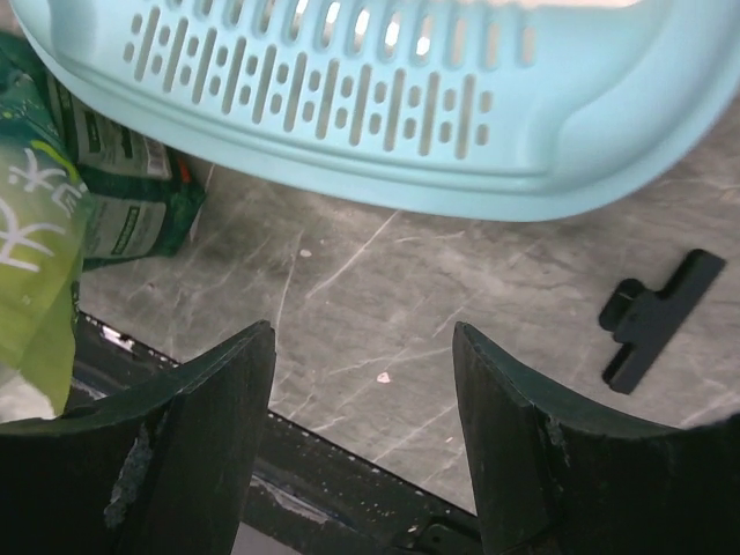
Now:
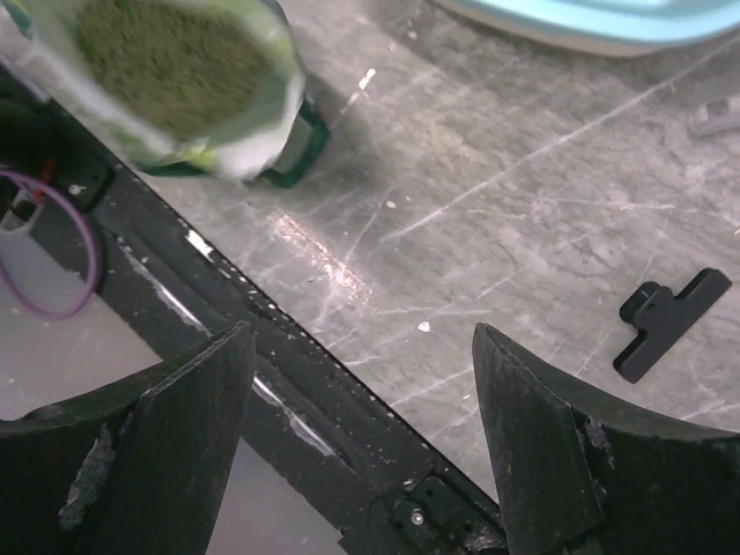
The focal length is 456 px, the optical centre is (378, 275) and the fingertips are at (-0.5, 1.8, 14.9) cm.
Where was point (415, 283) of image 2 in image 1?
[360, 334]
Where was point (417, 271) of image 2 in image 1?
[358, 320]
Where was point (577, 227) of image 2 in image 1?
[528, 233]
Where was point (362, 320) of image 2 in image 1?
[316, 384]
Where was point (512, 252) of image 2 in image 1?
[459, 278]
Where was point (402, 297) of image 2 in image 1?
[351, 352]
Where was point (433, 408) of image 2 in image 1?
[417, 456]
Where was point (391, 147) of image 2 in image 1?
[284, 185]
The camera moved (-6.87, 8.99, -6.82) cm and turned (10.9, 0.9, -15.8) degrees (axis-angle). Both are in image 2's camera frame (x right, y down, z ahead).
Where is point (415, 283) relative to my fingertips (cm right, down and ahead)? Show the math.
Match in image 1: (360, 334)
Lens distortion: small
With the camera's turn undone = (360, 334) rotated by (-10.9, -0.9, 15.8) degrees = (324, 416)
Disparity in y = 416 - 283 = 133 px
Pixels from centre = 416 - 275 = 141 px
Depth = (focal length * move down - pixels from centre * move ahead) / disparity = (456 * 8.99 - 141 * (-6.82)) / 133 = (4099.44 - (-961.62)) / 133 = 5061.06 / 133 = 38.1 cm
Right of the camera = (x - centre x) * depth / focal length = (415 - 378) * 38.1 / 456 = 3.1 cm
Down from the camera = (y - centre y) * depth / focal length = (283 - 275) * 38.1 / 456 = 0.7 cm
From the fingertips = (right, down, depth) - fingertips = (3.1, 0.7, 38.1) - (-0.5, 1.8, 14.9) = (3.6, -1.1, 23.2) cm
Would the fingertips close on that exact spot? no
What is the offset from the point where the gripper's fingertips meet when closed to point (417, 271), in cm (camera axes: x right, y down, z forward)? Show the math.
Match in image 1: (358, 320)
Lens distortion: small
With the camera's turn undone = (358, 320) rotated by (-10.9, -0.9, 15.8) degrees = (326, 401)
Disparity in y = 401 - 271 = 130 px
Pixels from centre = 401 - 275 = 126 px
Depth = (focal length * move down - pixels from centre * move ahead) / disparity = (456 * 8.99 - 126 * (-6.82)) / 130 = (4099.44 - (-859.32)) / 130 = 4958.76 / 130 = 38.1 cm
Right of the camera = (x - centre x) * depth / focal length = (417 - 378) * 38.1 / 456 = 3.3 cm
Down from the camera = (y - centre y) * depth / focal length = (271 - 275) * 38.1 / 456 = -0.3 cm
From the fingertips = (right, down, depth) - fingertips = (3.3, -0.3, 38.1) - (-0.5, 1.8, 14.9) = (3.8, -2.1, 23.2) cm
Would the fingertips close on that exact spot? no
